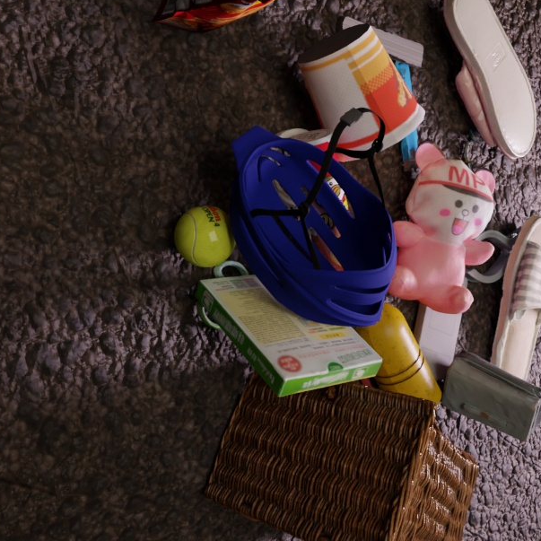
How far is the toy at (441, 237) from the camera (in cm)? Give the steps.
Edges: (466, 165), (421, 303)
True size across the view: about 19.3 cm
Apparent size = sqrt((466 - 421)^2 + (303 - 165)^2) = 145 px
Focal length: about 820 px
Distance from the camera = focal length * true size / apparent size = 820 * 19.3 / 145 = 109.1 cm
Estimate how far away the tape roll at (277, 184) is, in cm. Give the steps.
Edges: (297, 128), (286, 209)
True size across the view: about 9.7 cm
Apparent size = sqrt((297 - 286)^2 + (209 - 128)^2) = 82 px
Distance from the camera = focal length * true size / apparent size = 820 * 9.7 / 82 = 97.0 cm
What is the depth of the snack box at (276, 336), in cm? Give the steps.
Edges: (197, 284), (371, 377)
True size across the view: about 20.8 cm
Apparent size = sqrt((371 - 197)^2 + (377 - 284)^2) = 197 px
Distance from the camera = focal length * true size / apparent size = 820 * 20.8 / 197 = 86.6 cm
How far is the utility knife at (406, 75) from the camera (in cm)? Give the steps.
Edges: (403, 59), (410, 162)
True size across the view: about 13.8 cm
Apparent size = sqrt((410 - 403)^2 + (162 - 59)^2) = 103 px
Distance from the camera = focal length * true size / apparent size = 820 * 13.8 / 103 = 109.9 cm
